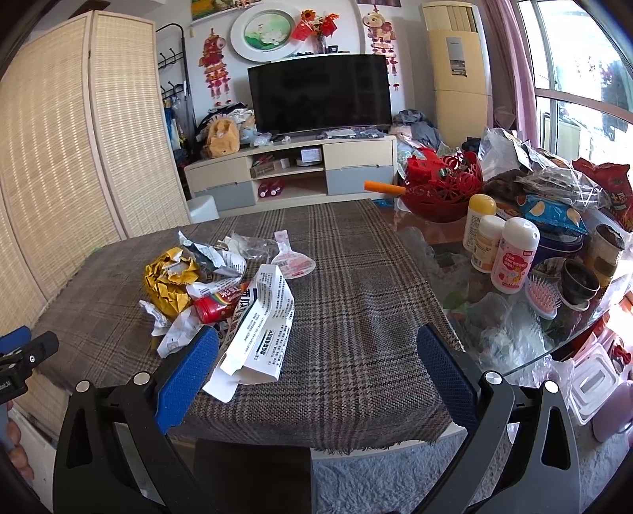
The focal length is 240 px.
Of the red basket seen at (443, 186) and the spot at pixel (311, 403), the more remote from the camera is the red basket seen at (443, 186).
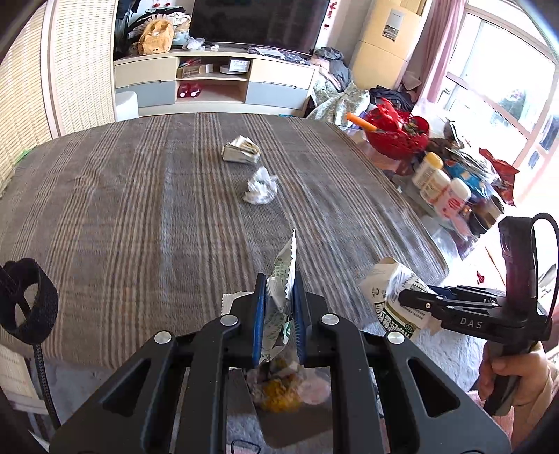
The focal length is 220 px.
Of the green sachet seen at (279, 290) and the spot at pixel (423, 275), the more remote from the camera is the spot at pixel (423, 275).
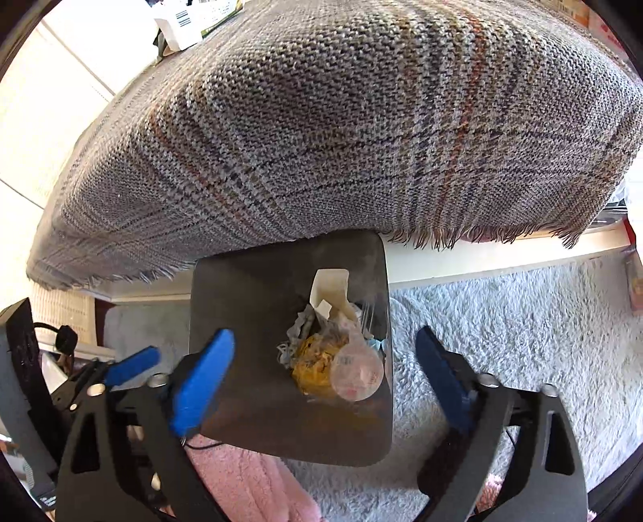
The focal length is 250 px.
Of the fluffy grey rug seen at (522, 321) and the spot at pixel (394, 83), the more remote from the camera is the fluffy grey rug seen at (522, 321).
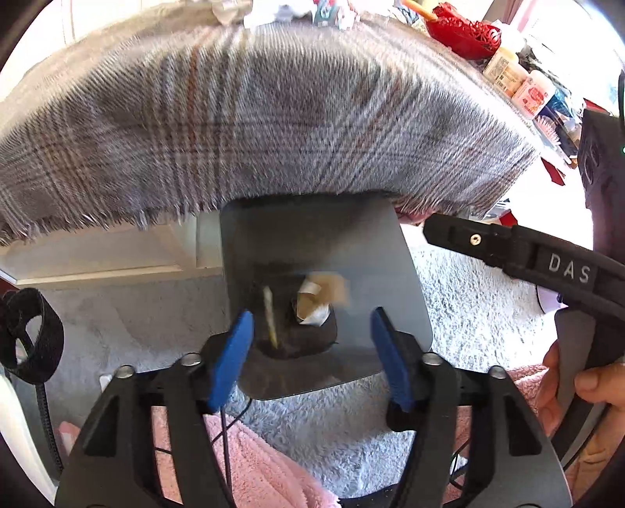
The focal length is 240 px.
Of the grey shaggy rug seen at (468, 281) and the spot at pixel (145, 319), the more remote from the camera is the grey shaggy rug seen at (468, 281).
